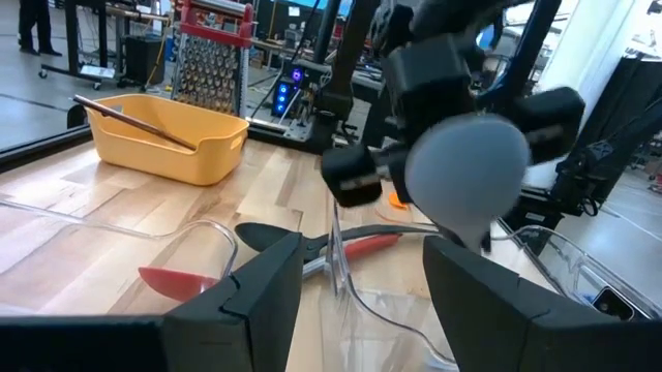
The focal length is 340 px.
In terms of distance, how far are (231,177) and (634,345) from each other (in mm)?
546

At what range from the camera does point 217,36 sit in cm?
63.3

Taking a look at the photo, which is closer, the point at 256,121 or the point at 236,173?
the point at 236,173

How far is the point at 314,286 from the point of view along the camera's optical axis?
0.359m

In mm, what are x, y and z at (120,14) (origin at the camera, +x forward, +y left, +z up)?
(3583, 2307, 1889)

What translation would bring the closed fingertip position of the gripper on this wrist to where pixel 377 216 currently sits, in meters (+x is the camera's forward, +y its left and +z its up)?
(0.446, -0.061, -0.026)

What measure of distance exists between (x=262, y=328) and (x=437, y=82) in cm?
17.1

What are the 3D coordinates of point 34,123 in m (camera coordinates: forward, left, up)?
(2.261, 2.041, 0.450)

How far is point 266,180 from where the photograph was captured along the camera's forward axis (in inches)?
22.11

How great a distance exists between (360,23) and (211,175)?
381 mm

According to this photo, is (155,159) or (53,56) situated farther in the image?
(53,56)

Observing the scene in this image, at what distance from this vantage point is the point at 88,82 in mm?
3246

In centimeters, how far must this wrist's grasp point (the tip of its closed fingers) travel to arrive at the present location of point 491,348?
4.8

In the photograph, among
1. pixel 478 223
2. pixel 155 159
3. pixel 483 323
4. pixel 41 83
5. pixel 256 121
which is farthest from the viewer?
pixel 41 83

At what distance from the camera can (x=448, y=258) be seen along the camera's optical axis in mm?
88

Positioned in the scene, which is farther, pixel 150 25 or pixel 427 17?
pixel 150 25

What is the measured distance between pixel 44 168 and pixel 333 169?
43.8cm

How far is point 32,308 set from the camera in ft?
0.856

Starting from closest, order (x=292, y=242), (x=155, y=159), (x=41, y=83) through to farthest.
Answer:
(x=292, y=242)
(x=155, y=159)
(x=41, y=83)

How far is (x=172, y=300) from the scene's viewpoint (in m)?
0.300

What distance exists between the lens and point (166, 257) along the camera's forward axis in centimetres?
34.8

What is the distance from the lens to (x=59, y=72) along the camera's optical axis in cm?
330.0

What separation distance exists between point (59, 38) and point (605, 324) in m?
4.865

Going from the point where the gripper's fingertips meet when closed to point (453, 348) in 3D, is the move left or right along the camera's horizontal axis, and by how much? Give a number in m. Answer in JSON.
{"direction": "right", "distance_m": 0.021}

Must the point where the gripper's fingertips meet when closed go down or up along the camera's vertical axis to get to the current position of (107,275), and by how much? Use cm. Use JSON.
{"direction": "down", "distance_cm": 6.1}

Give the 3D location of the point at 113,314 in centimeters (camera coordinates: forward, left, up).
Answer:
(27.2, 18.1, -10.3)

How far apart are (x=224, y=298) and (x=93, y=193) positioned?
454mm
